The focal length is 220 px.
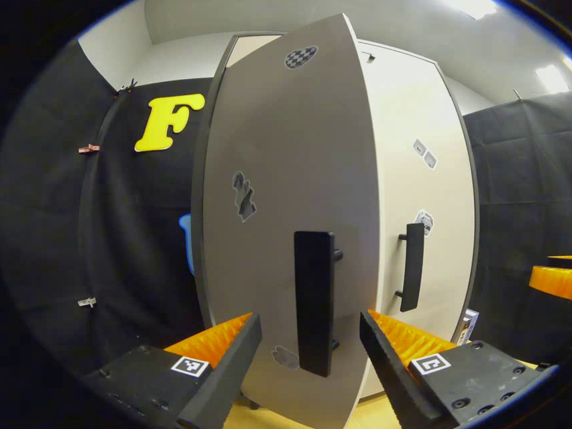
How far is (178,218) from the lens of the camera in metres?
0.757

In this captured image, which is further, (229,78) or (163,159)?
(163,159)

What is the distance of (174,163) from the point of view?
75.1 centimetres

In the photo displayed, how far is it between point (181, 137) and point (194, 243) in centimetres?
67.4

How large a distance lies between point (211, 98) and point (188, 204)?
1.784ft

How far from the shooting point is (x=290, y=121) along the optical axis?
0.199m

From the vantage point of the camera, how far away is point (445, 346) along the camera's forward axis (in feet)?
0.217

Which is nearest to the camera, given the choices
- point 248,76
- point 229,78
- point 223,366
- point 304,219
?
point 223,366

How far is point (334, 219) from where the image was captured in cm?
16.5

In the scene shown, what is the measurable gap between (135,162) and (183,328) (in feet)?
2.675

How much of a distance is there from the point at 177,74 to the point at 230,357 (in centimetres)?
124.0

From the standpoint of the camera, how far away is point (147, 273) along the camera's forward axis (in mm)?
715

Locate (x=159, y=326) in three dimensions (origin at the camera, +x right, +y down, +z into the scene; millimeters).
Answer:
(-585, 559, 715)

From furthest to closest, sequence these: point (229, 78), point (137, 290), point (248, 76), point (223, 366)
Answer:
point (137, 290) → point (229, 78) → point (248, 76) → point (223, 366)

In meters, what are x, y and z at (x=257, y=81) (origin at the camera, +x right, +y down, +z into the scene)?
(-0.045, -0.211, 0.246)

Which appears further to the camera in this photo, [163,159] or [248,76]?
[163,159]

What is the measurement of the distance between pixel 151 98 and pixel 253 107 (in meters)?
0.886

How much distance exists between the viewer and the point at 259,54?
0.837ft

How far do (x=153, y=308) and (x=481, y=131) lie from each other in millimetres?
1858

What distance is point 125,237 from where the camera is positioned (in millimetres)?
689

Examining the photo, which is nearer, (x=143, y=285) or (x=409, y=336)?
(x=409, y=336)

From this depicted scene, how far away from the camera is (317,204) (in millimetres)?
176

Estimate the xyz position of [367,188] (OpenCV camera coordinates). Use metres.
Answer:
(0.059, -0.022, 0.147)
